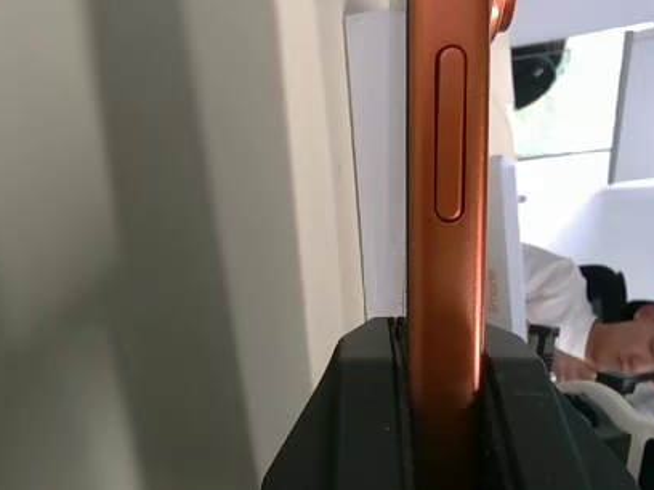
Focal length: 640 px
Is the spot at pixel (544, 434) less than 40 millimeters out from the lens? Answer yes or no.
no
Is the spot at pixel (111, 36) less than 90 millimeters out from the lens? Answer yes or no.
no
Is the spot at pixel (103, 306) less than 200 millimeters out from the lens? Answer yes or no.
yes
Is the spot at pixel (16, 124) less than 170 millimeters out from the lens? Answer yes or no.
yes
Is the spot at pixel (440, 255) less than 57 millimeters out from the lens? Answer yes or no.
no
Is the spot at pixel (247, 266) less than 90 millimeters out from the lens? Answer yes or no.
no
